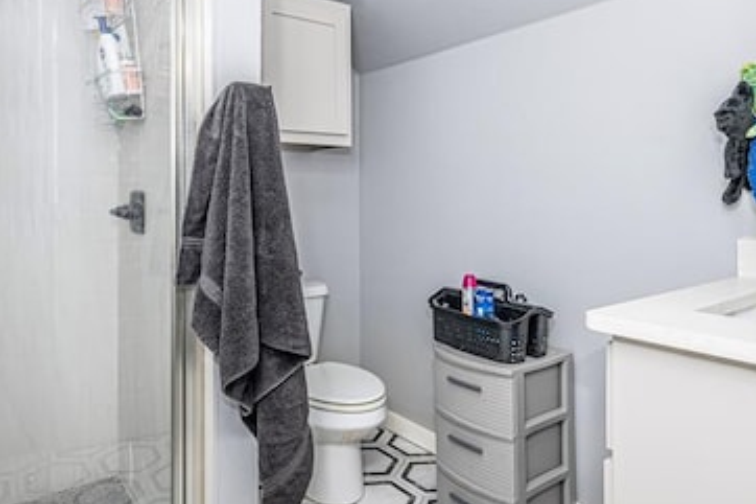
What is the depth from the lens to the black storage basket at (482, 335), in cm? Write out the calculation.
Edges: (429, 310), (550, 329)
Actual span across the line of sight ≈ 38.9 cm
Span in the image = √((550 - 429)² + (329 - 310)²) = 122 px
Focal length ≈ 560 px
Distance from the camera = focal length × actual span / span in the image = 560 × 38.9 / 122 = 178.6 cm
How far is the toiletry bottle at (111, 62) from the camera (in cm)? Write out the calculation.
Edges: (108, 18), (108, 99)
Actual span across the line of sight ≈ 20.0 cm
Span in the image = 99 - 18 = 81 px
Distance from the camera = focal length × actual span / span in the image = 560 × 20.0 / 81 = 138.3 cm
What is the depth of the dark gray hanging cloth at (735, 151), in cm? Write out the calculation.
Edges: (732, 90), (741, 195)
Actual span across the line of sight ≈ 26.9 cm
Span in the image = √((741 - 732)² + (195 - 90)²) = 105 px
Distance from the camera = focal length × actual span / span in the image = 560 × 26.9 / 105 = 143.5 cm
